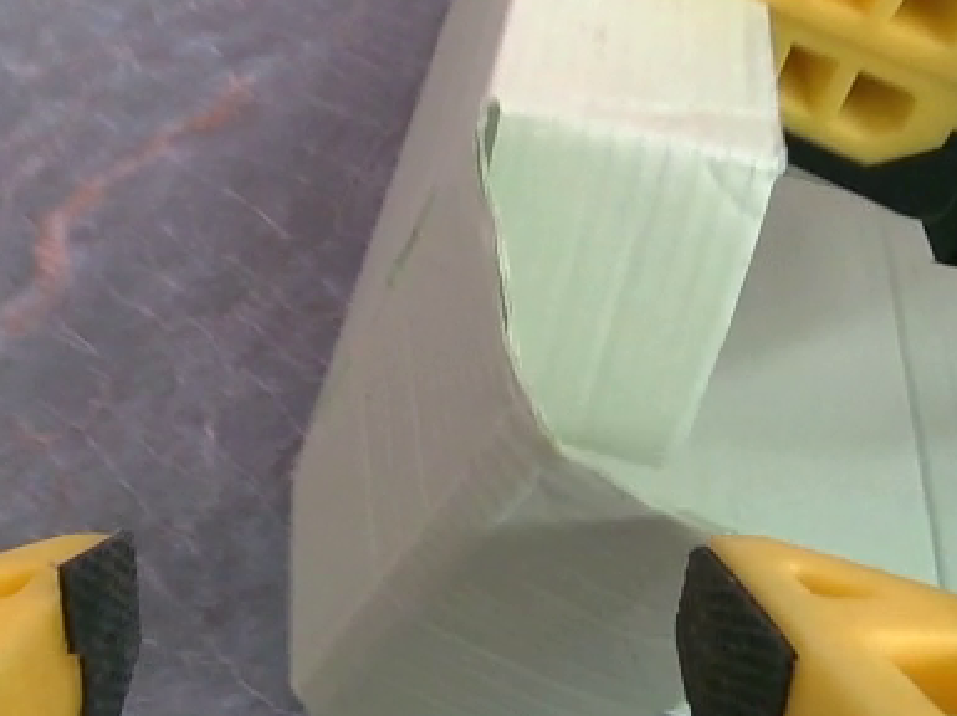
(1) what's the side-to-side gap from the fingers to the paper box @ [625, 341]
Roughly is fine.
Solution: 28 millimeters right.
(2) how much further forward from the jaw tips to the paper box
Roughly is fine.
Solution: 41 millimeters.
